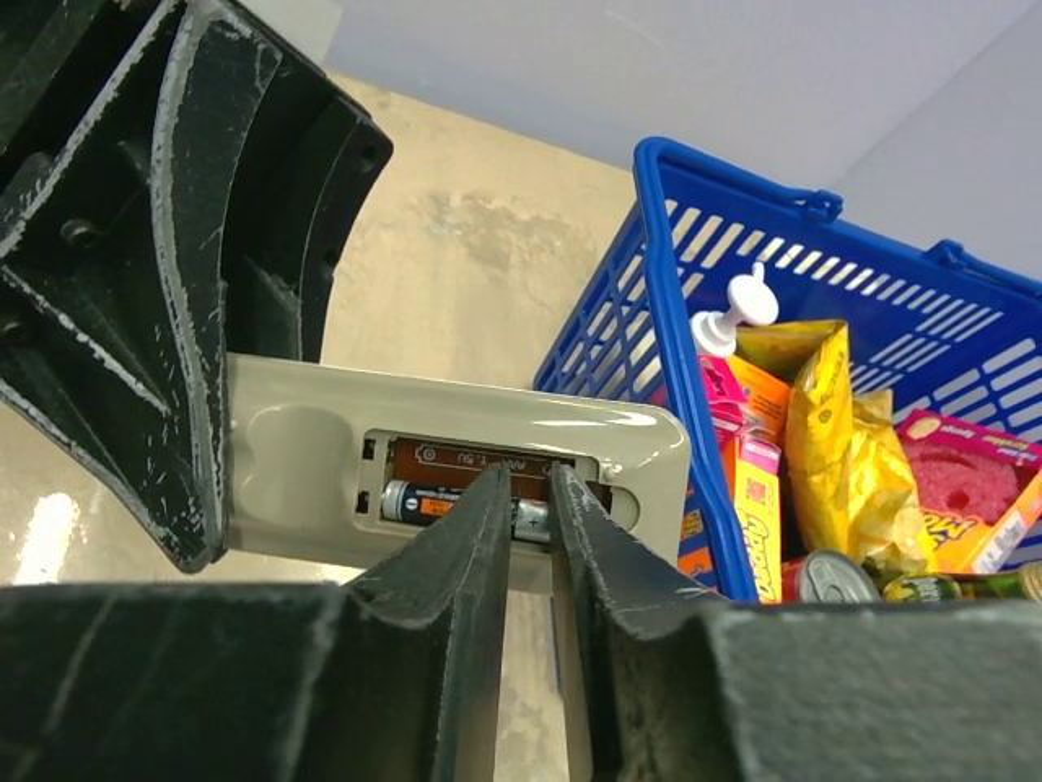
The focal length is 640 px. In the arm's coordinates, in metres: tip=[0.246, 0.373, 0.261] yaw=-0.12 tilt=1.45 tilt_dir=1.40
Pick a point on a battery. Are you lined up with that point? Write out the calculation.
Battery: pixel (411, 504)
Going straight down, the gripper lands at: (527, 477)
Gap right in the picture ≈ -0.023 m
Gap up in the picture ≈ -0.005 m
Picture right, in the arm's axes = (cos(yaw), sin(yaw)) = (cos(-0.12), sin(-0.12)) = (0.993, -0.120)
Picture up, in the arm's axes = (-sin(yaw), cos(yaw)) = (0.120, 0.993)
Move = gap right × picture right + gap up × picture up = -0.023 × (0.993, -0.120) + (-0.005) × (0.120, 0.993) = (-0.023, -0.002) m
New position = tip + move = (0.246, 0.373) + (-0.023, -0.002) = (0.223, 0.371) m
Distance to move = √((-0.023)² + (-0.002)²) = 0.023 m
Lined up (within 0.02 m)? 0.023 ≥ 0.02, so no
